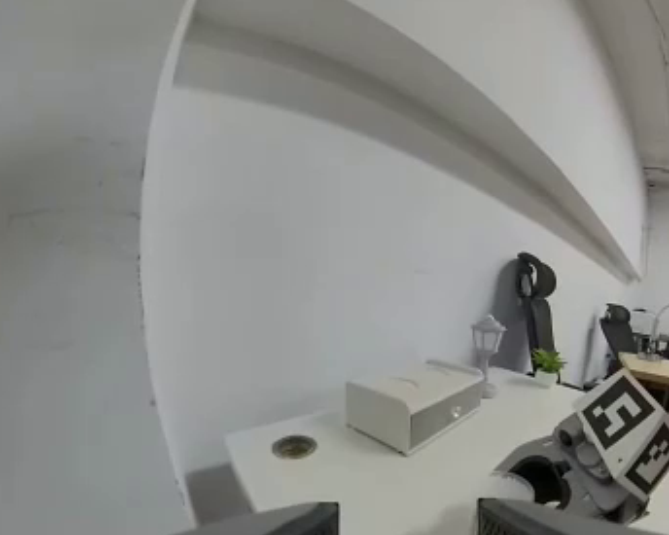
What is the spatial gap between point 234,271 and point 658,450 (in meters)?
0.607

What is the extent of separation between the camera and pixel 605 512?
10.7cm

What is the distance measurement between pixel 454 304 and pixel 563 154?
2.514 ft

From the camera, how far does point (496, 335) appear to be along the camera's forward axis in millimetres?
575

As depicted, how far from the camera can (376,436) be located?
15.84 inches

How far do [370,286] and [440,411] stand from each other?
0.346 m

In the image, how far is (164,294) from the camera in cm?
47.4

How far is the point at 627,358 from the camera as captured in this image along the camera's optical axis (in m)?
1.056

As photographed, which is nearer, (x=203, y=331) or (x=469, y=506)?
(x=469, y=506)

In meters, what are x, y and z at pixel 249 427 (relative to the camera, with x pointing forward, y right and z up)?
(0.523, -0.179, -0.299)

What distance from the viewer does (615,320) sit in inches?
64.59

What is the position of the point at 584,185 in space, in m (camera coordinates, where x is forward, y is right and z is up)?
(1.087, 1.108, 0.462)

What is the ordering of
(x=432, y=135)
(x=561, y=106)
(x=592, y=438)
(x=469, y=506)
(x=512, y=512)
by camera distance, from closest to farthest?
(x=512, y=512) → (x=592, y=438) → (x=469, y=506) → (x=432, y=135) → (x=561, y=106)

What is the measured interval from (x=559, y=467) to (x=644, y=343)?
11.877 feet

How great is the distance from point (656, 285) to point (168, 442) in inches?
205.52

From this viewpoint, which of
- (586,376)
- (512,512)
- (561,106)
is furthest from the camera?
(586,376)

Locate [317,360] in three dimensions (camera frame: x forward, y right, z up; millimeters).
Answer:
(607, -40, -194)

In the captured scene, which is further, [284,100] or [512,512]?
[284,100]

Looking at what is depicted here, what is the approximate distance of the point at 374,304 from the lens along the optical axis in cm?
68.6

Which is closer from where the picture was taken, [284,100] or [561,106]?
[284,100]

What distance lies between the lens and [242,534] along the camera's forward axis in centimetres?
6.7

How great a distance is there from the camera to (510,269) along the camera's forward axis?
1.018m

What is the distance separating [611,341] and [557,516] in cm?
247.8
